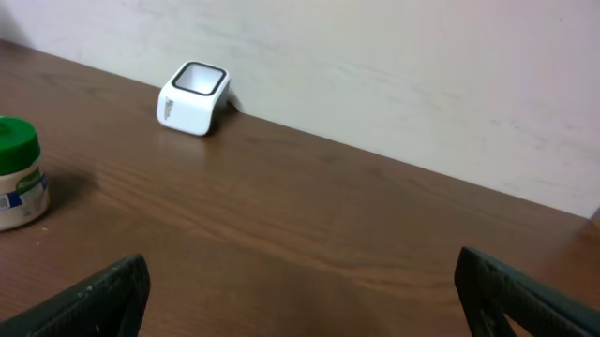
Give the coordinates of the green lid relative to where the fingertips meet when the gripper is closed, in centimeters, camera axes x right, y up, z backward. (-22.6, 5.3, -15.1)
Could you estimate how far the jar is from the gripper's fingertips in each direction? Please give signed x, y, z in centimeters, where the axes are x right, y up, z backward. (-23.2, 2.1, -16.2)
